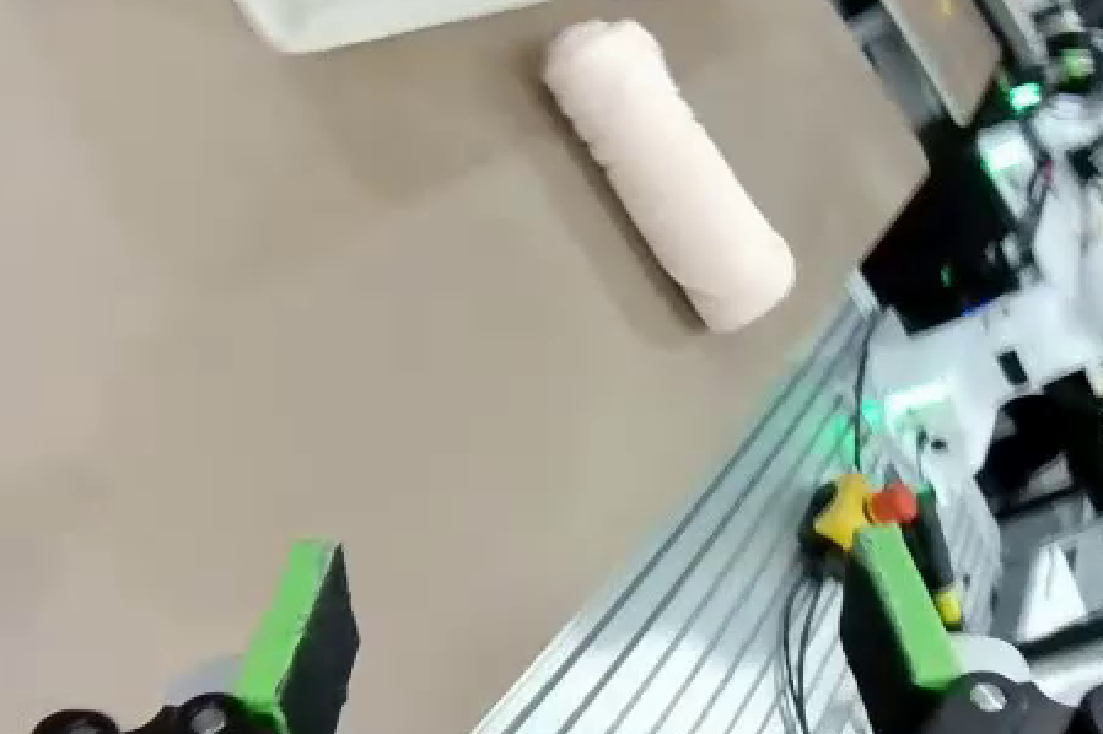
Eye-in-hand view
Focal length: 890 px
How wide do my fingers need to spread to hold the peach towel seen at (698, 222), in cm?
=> 6.7
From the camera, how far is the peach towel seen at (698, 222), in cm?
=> 54.6
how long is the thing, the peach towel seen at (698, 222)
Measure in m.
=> 0.217
